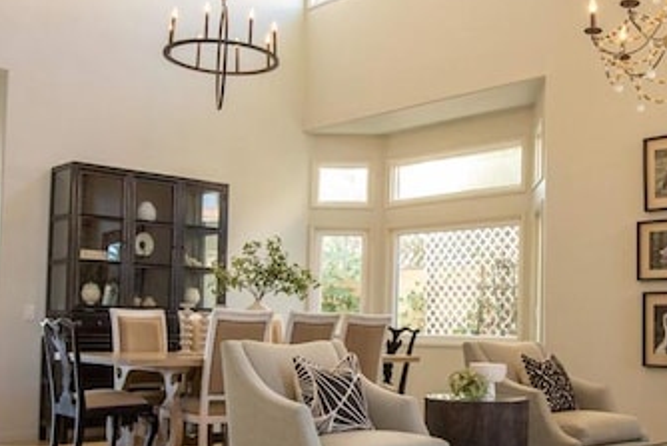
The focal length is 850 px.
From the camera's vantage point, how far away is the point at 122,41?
26.8 ft

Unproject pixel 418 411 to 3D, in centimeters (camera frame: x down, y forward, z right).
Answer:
(94, 417, 42)

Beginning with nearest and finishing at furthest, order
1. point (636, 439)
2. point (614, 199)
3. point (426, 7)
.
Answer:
point (636, 439) < point (614, 199) < point (426, 7)

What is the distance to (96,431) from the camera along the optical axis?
7.56m

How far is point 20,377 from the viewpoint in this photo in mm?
7390

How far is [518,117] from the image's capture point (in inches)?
313

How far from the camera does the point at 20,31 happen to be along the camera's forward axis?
765cm

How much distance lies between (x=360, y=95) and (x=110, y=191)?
2575 mm

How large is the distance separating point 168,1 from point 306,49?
1.59 meters

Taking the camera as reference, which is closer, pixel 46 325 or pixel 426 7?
pixel 46 325

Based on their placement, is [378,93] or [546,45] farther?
[378,93]

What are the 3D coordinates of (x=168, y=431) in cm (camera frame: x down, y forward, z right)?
(140, 579, -110)

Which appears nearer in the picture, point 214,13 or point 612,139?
point 612,139

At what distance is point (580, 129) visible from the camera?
649 centimetres

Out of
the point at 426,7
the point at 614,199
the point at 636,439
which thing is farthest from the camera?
the point at 426,7

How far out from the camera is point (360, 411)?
161 inches

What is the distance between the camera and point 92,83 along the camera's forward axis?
7982 mm

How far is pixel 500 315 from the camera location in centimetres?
799

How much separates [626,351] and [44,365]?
15.8 feet

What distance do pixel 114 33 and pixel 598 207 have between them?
15.2ft

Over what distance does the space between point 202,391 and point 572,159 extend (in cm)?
329

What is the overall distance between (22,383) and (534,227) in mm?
4630

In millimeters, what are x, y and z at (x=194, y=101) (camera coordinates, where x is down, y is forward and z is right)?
(-1166, 8568, -1318)
